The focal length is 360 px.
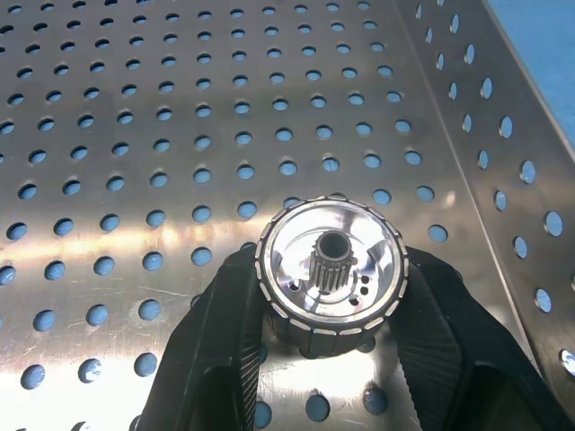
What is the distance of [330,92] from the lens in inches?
6.35

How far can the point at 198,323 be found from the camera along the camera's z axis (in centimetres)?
6.9

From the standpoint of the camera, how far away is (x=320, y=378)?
104 millimetres

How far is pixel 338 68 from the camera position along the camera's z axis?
0.555ft

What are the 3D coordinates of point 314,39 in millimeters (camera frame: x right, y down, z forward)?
(18, -87, 180)

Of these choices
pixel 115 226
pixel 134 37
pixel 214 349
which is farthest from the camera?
pixel 134 37

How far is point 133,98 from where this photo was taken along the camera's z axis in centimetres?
16.1

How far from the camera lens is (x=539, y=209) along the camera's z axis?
0.357 ft

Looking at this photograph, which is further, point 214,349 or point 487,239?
point 487,239

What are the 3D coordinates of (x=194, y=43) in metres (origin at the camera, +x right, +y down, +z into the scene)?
(-0.043, -0.085, 0.179)

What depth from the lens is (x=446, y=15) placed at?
15.4 centimetres

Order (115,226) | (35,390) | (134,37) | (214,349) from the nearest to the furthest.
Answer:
(214,349), (35,390), (115,226), (134,37)

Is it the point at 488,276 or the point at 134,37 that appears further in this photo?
the point at 134,37

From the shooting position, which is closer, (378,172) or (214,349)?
(214,349)

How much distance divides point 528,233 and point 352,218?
0.209ft

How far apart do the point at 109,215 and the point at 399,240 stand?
10.4 cm

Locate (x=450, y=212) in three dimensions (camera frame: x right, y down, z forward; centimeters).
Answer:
(6.4, 0.1, 13.2)

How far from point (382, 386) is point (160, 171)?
110 millimetres

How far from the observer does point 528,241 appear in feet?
0.367

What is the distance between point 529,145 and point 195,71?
0.141 m

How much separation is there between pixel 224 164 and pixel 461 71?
104 millimetres

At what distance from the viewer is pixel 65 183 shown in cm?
13.9

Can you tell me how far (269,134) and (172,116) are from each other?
0.043m
